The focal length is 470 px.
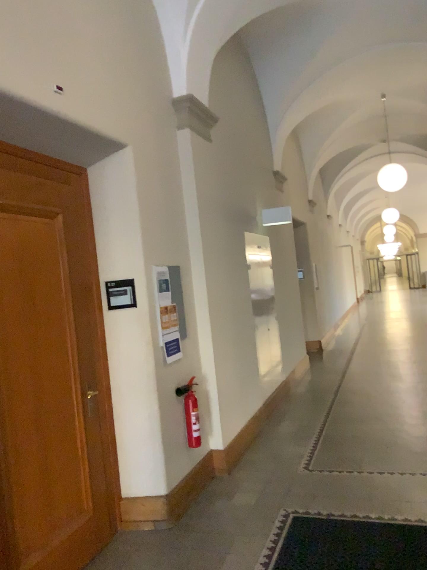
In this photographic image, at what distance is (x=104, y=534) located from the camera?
3.11 m

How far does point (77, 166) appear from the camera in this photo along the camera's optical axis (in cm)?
323

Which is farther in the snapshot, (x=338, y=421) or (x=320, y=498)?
(x=338, y=421)

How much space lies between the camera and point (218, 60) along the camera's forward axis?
4926 mm

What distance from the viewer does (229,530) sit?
3.11 metres

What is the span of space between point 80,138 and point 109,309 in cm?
117

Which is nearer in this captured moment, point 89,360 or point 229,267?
point 89,360

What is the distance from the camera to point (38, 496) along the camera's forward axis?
2.57 metres

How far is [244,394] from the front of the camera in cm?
473

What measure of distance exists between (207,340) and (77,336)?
137 cm

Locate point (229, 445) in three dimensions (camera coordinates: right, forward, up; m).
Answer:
(0.15, 4.20, -1.49)

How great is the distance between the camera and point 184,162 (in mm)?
4051

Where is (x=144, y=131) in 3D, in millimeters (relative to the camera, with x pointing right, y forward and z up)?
(-511, 3529, 1107)

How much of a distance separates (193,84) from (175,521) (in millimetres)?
3558

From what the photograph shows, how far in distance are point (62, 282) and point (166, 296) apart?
2.82ft

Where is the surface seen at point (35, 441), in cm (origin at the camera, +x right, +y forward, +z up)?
(-98, 260, -90)

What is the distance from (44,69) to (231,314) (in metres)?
2.81

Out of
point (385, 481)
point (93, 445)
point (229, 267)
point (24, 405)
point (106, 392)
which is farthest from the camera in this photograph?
point (229, 267)

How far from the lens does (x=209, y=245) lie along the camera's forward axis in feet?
14.2

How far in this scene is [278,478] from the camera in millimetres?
3791

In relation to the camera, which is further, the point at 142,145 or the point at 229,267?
the point at 229,267

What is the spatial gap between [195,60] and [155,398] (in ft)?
9.74

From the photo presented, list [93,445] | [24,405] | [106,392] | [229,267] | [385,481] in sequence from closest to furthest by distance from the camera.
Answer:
[24,405] → [93,445] → [106,392] → [385,481] → [229,267]
